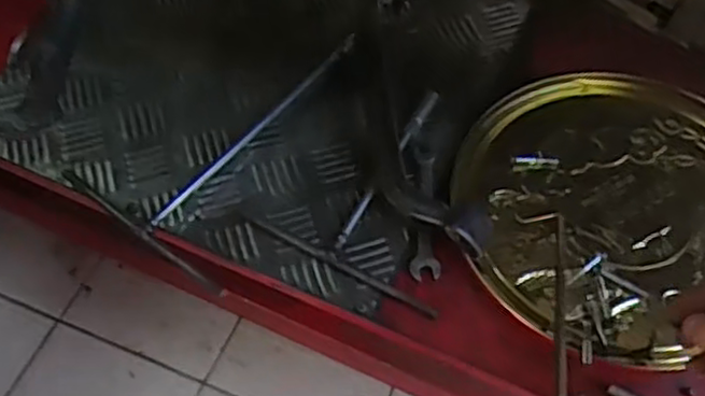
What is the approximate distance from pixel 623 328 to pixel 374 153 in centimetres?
22.5

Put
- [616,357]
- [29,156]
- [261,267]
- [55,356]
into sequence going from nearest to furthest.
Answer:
[616,357], [261,267], [29,156], [55,356]

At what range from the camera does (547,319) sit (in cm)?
53.6

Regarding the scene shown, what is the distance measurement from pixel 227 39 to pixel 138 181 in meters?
0.176

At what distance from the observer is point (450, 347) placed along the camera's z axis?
536mm

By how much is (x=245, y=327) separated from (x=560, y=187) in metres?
0.452

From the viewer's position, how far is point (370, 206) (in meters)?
0.601

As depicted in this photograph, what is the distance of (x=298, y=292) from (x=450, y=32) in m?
0.303

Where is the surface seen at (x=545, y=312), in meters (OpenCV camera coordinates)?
(0.138, 0.082, 0.544)

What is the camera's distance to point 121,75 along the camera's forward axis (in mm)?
691

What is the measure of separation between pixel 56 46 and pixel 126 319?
496 mm

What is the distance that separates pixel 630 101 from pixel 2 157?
21.00 inches

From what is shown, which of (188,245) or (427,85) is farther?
(427,85)

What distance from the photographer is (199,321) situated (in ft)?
2.982

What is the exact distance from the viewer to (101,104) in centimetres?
67.0

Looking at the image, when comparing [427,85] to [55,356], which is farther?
[55,356]

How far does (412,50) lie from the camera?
2.325ft

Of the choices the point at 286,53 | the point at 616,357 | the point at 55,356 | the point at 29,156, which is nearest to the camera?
the point at 616,357

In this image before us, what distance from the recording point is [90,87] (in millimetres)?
683

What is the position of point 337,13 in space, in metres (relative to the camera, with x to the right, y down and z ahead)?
(-0.015, -0.179, 0.741)

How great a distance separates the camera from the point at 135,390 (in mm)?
862

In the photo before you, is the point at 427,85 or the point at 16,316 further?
the point at 16,316

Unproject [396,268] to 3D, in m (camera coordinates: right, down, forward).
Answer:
(0.033, 0.053, 0.568)
